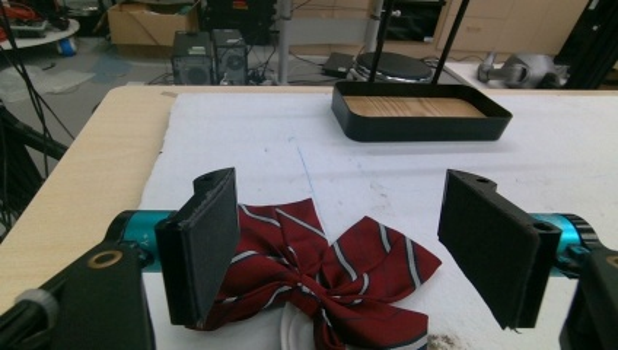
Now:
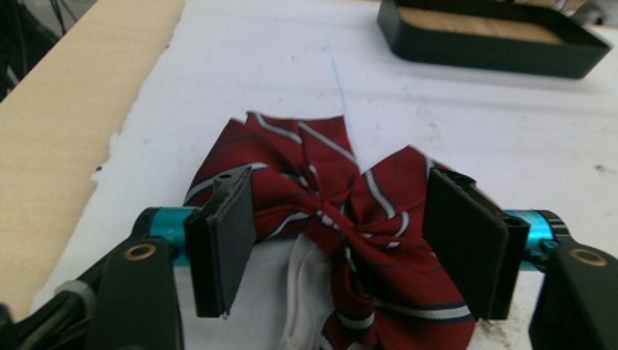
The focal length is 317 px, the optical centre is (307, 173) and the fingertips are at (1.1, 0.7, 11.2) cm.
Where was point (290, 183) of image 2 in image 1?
[275, 263]
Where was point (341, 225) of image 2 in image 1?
[317, 291]
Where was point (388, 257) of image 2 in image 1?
[354, 312]
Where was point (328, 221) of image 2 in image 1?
[307, 290]
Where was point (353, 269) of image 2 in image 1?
[329, 324]
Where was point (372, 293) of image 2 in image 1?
[345, 342]
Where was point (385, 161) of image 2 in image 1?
[348, 232]
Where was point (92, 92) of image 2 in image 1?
[98, 198]
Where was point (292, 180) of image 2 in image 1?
[275, 260]
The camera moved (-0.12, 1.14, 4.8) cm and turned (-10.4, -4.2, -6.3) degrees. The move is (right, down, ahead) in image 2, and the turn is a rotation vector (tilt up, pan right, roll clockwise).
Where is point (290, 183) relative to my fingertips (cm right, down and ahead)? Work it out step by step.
In image 1: (275, 263)
Lens distortion: small
Without the rotation = (275, 263) rotated by (10.4, 4.2, 6.3) degrees = (293, 200)
Shift in y = 200 - 183 = 17 px
Pixels from centre = 200 - 173 = 27 px
Depth = (focal length * move down - pixels from centre * move ahead) / shift = (317 * 1.14 - 27 * 4.8) / 17 = (361.38 - 129.6) / 17 = 231.78 / 17 = 13.6 cm
Right of the camera = (x - centre x) * depth / focal length = (290 - 307) * 13.6 / 317 = -0.7 cm
Down from the camera = (y - centre y) * depth / focal length = (183 - 173) * 13.6 / 317 = 0.4 cm
Offset = (right, down, depth) - fingertips = (-0.7, 0.4, 13.6) - (1.1, 0.7, 11.2) = (-1.8, -0.3, 2.4) cm
Is that point where the fingertips would close? no
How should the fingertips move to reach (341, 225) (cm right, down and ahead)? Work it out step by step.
In image 1: (317, 291)
Lens distortion: small
Without the rotation = (317, 291) rotated by (10.4, 4.2, 6.3) degrees = (330, 231)
Shift in x = 330 - 341 = -11 px
Pixels from centre = 330 - 307 = 23 px
Depth = (focal length * move right - pixels from centre * move ahead) / shift = (317 * (-0.12) - 23 * 4.8) / (-11) = (-38.04 - 110.4) / (-11) = -148.44 / (-11) = 13.5 cm
Right of the camera = (x - centre x) * depth / focal length = (341 - 307) * 13.5 / 317 = 1.4 cm
Down from the camera = (y - centre y) * depth / focal length = (225 - 173) * 13.5 / 317 = 2.2 cm
Offset = (right, down, depth) - fingertips = (1.4, 2.2, 13.5) - (1.1, 0.7, 11.2) = (0.3, 1.5, 2.3) cm
Is that point where the fingertips would close? no
